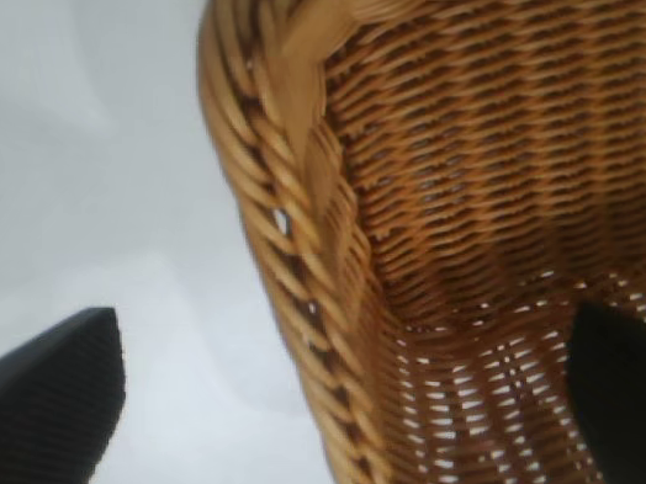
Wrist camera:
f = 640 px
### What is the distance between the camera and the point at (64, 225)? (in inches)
Approximately 8.2 inches

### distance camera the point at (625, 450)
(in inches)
Approximately 4.1 inches

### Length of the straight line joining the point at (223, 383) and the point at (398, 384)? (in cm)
Approximately 6.9 centimeters

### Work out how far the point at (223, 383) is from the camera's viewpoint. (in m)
Approximately 0.244 meters

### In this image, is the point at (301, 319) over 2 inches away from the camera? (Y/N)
Y

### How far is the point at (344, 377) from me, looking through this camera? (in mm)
Approximately 147 millimeters

